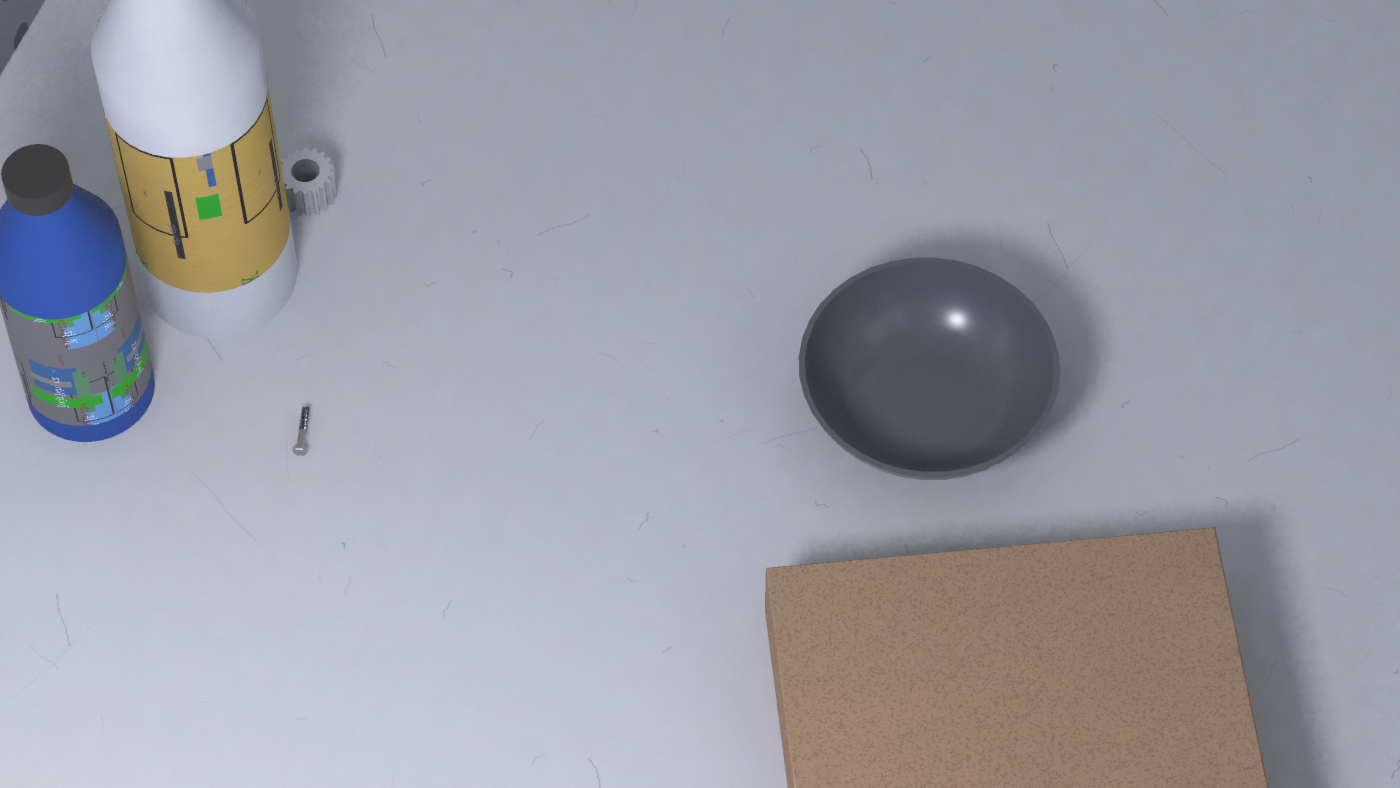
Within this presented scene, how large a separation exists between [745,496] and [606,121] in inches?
9.11

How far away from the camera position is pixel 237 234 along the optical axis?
176.7cm

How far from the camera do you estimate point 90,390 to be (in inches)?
69.45

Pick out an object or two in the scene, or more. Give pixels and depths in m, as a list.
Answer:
- bottle (70, 302): 1.702 m
- gear (309, 181): 1.859 m

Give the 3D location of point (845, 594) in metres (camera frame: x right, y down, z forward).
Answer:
(0.066, 0.091, 1.709)

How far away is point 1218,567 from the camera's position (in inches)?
67.57

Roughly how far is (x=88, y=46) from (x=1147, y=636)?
63.4 cm

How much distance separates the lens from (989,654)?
5.552 ft

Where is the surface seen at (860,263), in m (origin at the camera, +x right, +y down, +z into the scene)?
(0.079, -0.064, 1.856)

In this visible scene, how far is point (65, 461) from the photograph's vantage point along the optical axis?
5.890 ft

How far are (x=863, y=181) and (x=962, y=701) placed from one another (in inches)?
12.56

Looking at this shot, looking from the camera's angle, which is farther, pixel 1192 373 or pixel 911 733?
pixel 1192 373

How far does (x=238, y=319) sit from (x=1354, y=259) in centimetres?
54.9

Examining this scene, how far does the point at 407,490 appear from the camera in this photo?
178.6 centimetres

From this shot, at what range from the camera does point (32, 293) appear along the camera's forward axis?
1.696 meters

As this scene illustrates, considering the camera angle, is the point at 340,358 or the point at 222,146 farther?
the point at 340,358

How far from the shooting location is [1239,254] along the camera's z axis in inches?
73.17

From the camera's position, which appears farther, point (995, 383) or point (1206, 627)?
point (995, 383)
